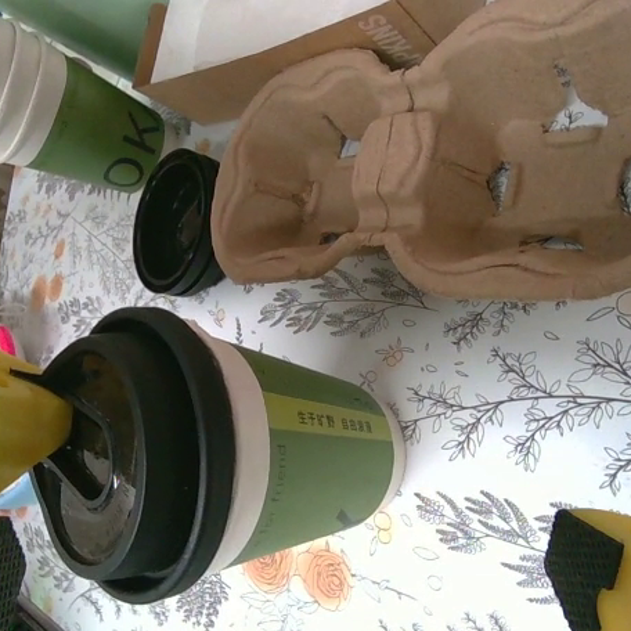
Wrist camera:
Question: Slicing the image top to bottom at a point between the carrier and the loose black lid, would the carrier be in the left or right half?
Answer: right

Question: If x-coordinates increased from the right edge toward the left edge, would the carrier have a lower x-coordinate than the olive-green cup?
Answer: yes

Question: Copying the photo's arrangement of the olive-green cup and the loose black lid onto a shelf, which side would the loose black lid occupy, right or left?
Answer: left

Question: Sweeping upward from the bottom border of the picture, would the olive-green cup be reached after the carrier?
Answer: no

Question: Reading the picture downward from its upper edge, which comes last, the olive-green cup or the carrier?
Answer: the olive-green cup

